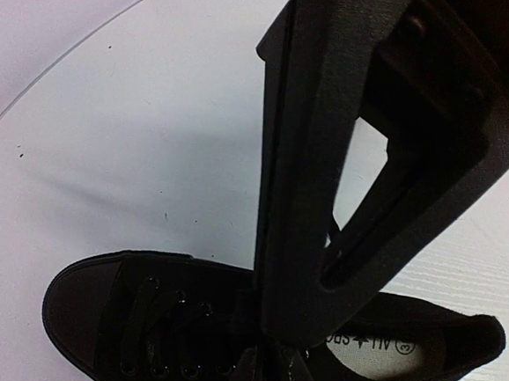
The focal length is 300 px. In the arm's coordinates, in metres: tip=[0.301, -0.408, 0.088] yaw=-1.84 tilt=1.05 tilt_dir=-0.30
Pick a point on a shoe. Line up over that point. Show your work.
Shoe: at (142, 319)
Going straight down, the gripper lands at: (275, 356)
Gap right in the picture ≈ -0.064 m
Gap up in the picture ≈ 0.017 m
Picture right, in the arm's axes = (cos(yaw), sin(yaw)) = (cos(-1.84), sin(-1.84)) = (-0.266, -0.964)
Picture up, in the arm's axes = (-sin(yaw), cos(yaw)) = (0.964, -0.266)
Move = gap right · picture right + gap up · picture up = -0.064 · (-0.266, -0.964) + 0.017 · (0.964, -0.266) = (0.033, 0.057) m
Goal = tip + move = (0.301, -0.408) + (0.033, 0.057) = (0.334, -0.351) m
Distance to move = √(0.033² + 0.057²) = 0.066 m
Lined up to begin with (within 0.02 m)? 0.066 ≥ 0.02, so no
